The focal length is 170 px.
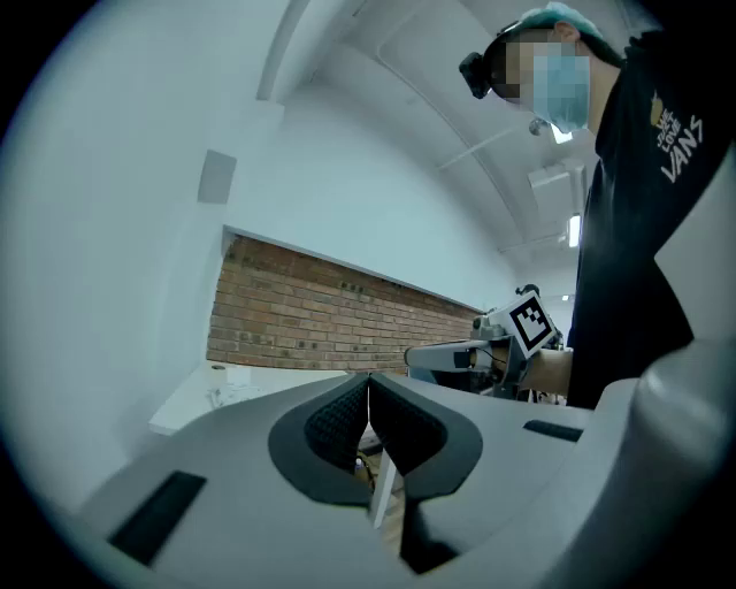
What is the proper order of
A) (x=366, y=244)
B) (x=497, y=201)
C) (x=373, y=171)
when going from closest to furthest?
(x=366, y=244) < (x=373, y=171) < (x=497, y=201)

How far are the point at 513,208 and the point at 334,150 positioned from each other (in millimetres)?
2882

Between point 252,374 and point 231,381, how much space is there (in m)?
0.174

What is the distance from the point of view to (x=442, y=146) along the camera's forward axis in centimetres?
157.7

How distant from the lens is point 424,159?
170.2 centimetres

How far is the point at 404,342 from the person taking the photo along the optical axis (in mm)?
1442

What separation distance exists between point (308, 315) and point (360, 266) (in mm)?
441

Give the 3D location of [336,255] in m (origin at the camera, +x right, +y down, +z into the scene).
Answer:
(-0.193, -0.215, 0.990)

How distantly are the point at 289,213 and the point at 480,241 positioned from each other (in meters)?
2.614

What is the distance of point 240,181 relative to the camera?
2.263 feet

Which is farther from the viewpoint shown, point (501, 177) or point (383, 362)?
point (501, 177)

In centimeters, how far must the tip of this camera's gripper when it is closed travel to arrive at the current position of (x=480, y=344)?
14.1

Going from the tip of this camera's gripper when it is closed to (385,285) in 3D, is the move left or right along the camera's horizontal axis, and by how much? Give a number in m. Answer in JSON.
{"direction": "right", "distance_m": 0.122}

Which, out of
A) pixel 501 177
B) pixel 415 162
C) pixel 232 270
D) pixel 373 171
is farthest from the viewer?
pixel 501 177

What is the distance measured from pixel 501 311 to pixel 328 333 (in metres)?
1.010

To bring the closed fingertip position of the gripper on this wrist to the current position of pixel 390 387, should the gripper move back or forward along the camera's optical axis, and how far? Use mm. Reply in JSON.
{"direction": "back", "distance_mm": 26}

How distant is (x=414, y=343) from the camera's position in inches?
59.67

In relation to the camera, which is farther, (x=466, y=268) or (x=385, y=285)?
(x=466, y=268)

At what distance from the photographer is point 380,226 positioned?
1.198 m

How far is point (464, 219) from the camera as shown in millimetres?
2071

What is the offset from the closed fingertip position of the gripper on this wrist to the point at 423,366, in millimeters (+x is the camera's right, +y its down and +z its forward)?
(59, 37, 89)

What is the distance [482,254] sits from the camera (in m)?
2.330

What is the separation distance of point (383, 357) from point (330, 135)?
1750 millimetres

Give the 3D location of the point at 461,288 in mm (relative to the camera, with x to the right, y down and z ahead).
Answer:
(1035, -52, 1817)

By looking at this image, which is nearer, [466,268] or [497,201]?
[466,268]

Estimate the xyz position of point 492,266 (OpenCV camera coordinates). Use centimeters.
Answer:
(208.5, -44.9, 256.8)

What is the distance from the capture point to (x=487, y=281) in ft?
7.638
